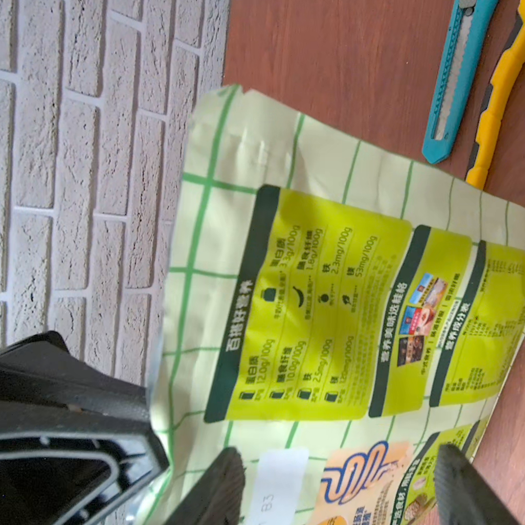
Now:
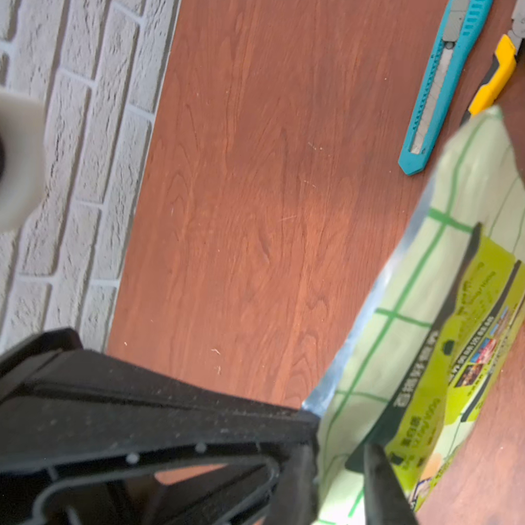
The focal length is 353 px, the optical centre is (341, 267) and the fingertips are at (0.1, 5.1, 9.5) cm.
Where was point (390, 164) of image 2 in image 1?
[415, 155]
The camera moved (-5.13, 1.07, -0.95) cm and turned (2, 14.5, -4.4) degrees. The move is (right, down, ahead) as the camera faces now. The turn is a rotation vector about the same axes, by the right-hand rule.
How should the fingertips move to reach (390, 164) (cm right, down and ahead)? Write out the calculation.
In image 1: (415, 155)
Lens distortion: small
Corrected for the turn = (415, 155) rotated by (-2, -14.5, 4.4) degrees = (332, 173)
Parallax in x = 332 − 390 = -58 px
Pixels from centre = 332 − 341 = -9 px
Depth = (focal length × move right − pixels from centre × move ahead) ÷ parallax = (353 × (-5.13) − (-9) × (-0.95)) ÷ (-58) = (-1810.89 − 8.55) ÷ (-58) = -1819.44 ÷ (-58) = 31.4 cm
Right of the camera ≈ 4.3 cm
Down from the camera ≈ -8.6 cm
From the fingertips = (right, down, depth) − fingertips = (4.3, -8.6, 31.4) − (0.1, 5.1, 9.5) = (4.2, -13.7, 21.9) cm
Between the fingers? no
